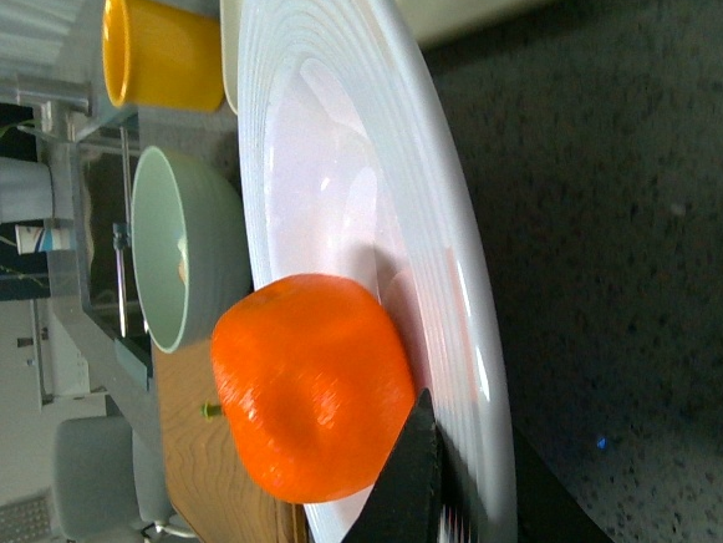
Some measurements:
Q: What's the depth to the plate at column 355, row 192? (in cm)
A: 16.3
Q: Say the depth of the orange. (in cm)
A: 13.4
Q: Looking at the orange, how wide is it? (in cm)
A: 5.3
